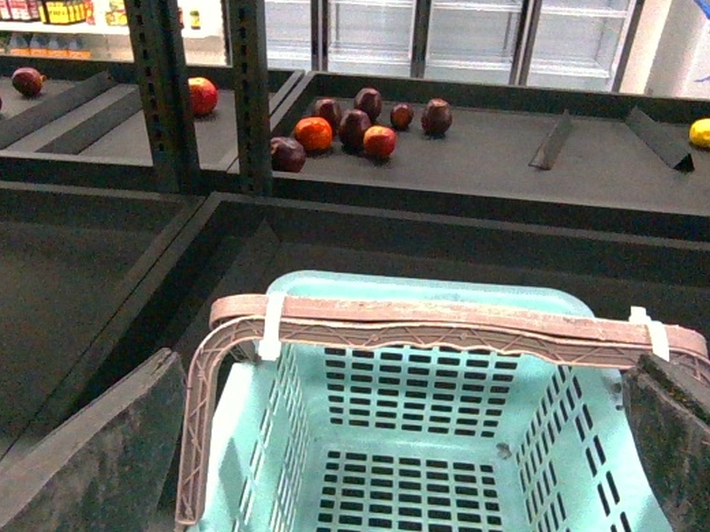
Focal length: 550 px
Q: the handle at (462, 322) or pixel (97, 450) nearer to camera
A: Pixel (97, 450).
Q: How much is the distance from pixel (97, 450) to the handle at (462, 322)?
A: Approx. 22.8 cm.
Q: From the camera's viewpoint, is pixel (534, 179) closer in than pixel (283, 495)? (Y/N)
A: N.
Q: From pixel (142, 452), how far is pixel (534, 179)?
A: Approx. 119.3 cm.
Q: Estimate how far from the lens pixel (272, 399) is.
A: Approx. 44.5 cm.
